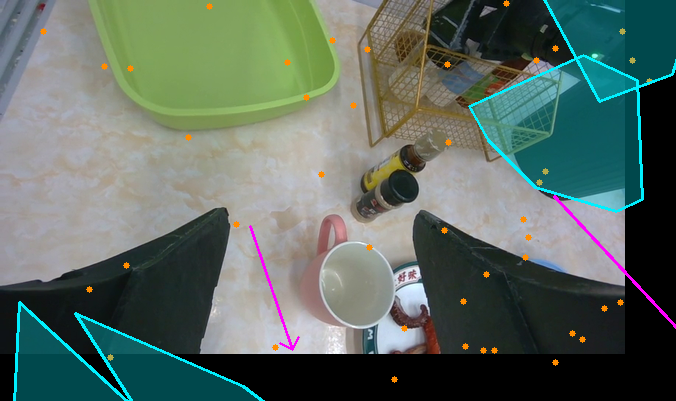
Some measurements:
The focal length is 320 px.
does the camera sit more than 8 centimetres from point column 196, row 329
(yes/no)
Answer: yes
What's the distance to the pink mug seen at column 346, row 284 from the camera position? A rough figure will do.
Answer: 38 centimetres
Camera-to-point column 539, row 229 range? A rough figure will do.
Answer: 57 centimetres
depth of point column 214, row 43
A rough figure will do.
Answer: 47 centimetres
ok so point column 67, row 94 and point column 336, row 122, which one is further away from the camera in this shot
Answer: point column 336, row 122
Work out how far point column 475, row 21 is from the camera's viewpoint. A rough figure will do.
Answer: 35 centimetres
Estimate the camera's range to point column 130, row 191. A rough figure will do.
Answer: 36 centimetres
